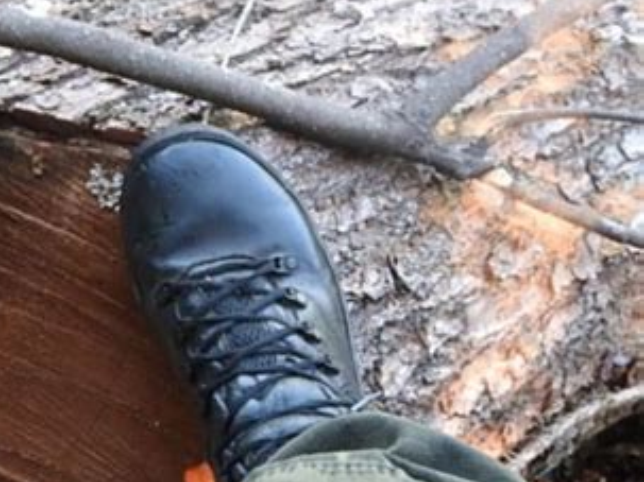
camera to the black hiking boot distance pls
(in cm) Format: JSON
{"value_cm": 108.7}
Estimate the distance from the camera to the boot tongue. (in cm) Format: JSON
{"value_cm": 108.5}
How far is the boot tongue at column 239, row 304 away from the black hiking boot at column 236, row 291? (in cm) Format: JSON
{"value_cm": 0.8}
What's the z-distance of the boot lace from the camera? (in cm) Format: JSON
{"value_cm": 105.8}
